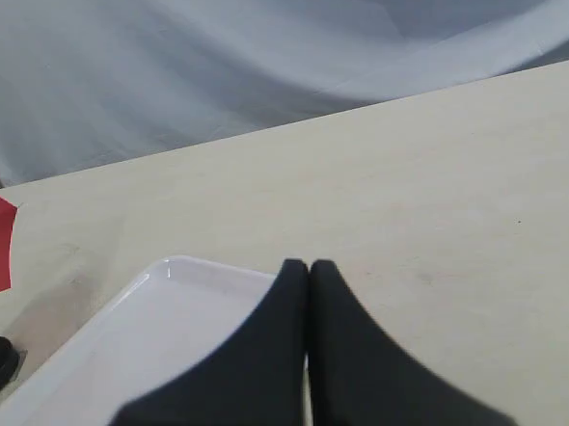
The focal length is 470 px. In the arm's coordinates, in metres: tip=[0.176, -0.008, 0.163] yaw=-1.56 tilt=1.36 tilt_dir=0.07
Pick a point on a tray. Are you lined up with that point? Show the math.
Tray: pixel (135, 333)
Spot straight below the gripper: below the image
Offset right in the image ≈ -0.177 m
Offset up in the image ≈ 0.173 m
Image right, in the arm's axes = (cos(yaw), sin(yaw)) = (cos(-1.56), sin(-1.56)) = (0.011, -1.000)
Image up, in the arm's axes = (-sin(yaw), cos(yaw)) = (1.000, 0.011)
Move = offset right × image right + offset up × image up = -0.177 × (0.011, -1.000) + 0.173 × (1.000, 0.011) = (0.171, 0.179) m
Target = tip + move = (0.176, -0.008) + (0.171, 0.179) = (0.347, 0.171) m
Distance to move = √(0.171² + 0.179²) = 0.248 m
Lined up (within 0.02 m)? 0.248 ≥ 0.02, so no
